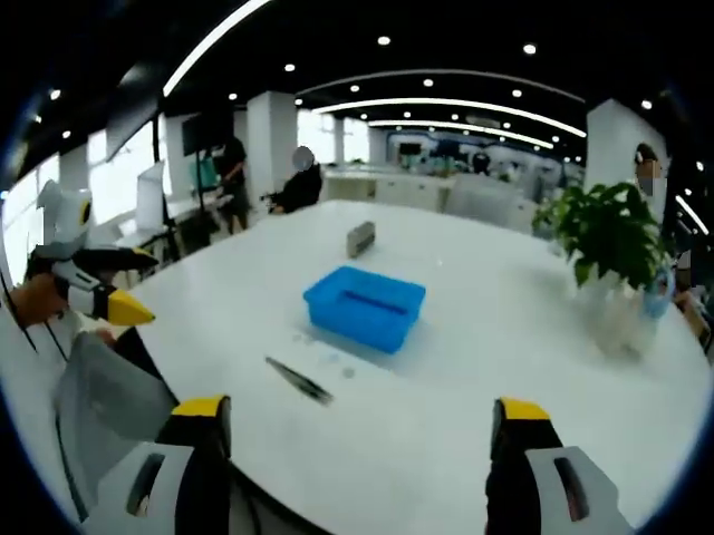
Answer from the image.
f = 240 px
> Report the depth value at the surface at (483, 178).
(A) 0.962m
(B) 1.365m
(B) 1.365m
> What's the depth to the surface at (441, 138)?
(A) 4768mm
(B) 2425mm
(A) 4768mm
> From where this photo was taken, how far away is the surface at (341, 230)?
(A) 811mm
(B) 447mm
(A) 811mm
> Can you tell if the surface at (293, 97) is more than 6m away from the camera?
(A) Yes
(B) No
(B) No
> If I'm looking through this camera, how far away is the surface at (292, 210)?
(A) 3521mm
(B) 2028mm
(B) 2028mm
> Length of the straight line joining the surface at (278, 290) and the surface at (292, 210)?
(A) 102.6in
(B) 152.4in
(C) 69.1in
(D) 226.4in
(C) 69.1in
